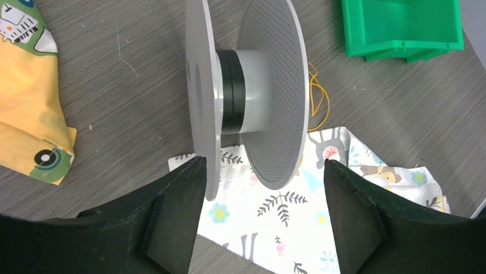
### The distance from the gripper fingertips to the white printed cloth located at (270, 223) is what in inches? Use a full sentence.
The straight-line distance between the gripper tips and the white printed cloth is 9.8 inches.

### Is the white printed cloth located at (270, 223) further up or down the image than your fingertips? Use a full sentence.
The white printed cloth located at (270, 223) is further down in the image.

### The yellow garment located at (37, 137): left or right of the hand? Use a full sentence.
In this image, the yellow garment sits on the gripper's left.

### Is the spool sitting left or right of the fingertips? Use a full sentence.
To line up with the spool, the gripper must shift left.

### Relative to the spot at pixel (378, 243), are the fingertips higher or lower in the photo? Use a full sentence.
In the photo, the fingertips appear higher than the spot at pixel (378, 243).

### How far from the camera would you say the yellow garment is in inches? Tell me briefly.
The yellow garment sits 10.3 inches from the camera.

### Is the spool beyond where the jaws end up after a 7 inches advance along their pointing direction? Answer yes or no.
No

